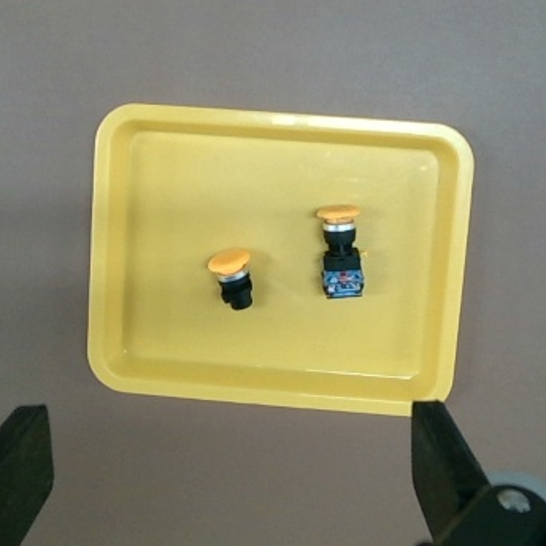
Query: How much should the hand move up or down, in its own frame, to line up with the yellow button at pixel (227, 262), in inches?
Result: The gripper should go 1.9 in down.
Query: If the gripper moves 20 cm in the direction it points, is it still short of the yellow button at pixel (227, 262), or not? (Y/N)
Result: Y
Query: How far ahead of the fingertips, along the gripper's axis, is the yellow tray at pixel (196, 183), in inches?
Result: Around 16.2 in to go.
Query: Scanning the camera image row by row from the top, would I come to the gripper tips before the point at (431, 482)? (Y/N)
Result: Y.
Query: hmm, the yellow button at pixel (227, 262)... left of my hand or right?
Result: Pretty sure it's left.
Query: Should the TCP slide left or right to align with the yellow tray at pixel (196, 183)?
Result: Should be left.
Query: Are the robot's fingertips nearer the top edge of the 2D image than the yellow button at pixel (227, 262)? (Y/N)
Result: N.
